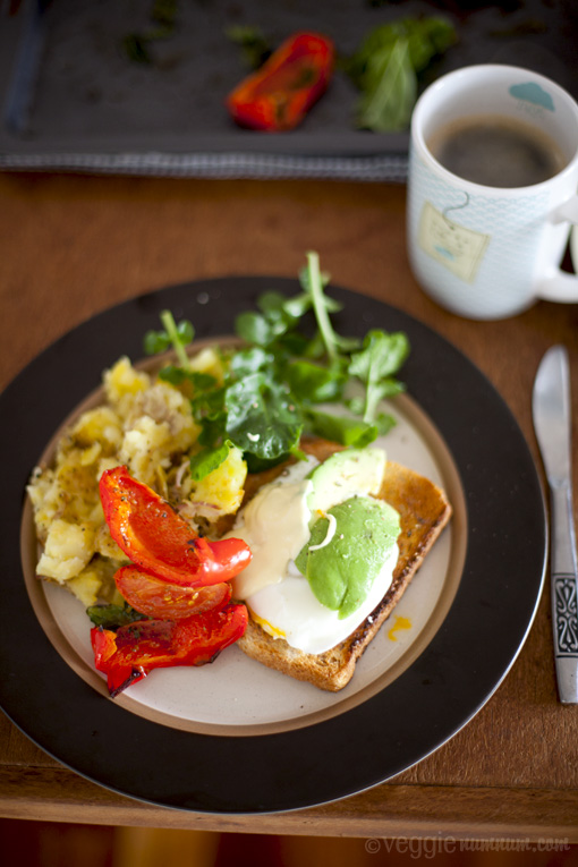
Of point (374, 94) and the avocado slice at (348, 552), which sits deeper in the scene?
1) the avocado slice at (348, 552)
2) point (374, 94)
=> 2)
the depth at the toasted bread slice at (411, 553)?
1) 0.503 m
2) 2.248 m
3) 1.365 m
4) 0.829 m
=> 1)
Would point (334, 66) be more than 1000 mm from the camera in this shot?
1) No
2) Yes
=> 1)
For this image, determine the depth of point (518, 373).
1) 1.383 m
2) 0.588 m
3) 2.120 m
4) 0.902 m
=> 2)
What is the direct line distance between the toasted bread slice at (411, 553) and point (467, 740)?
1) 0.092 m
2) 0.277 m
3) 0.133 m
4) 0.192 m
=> 1)
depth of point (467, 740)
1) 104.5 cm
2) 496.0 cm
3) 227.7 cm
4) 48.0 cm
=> 4)
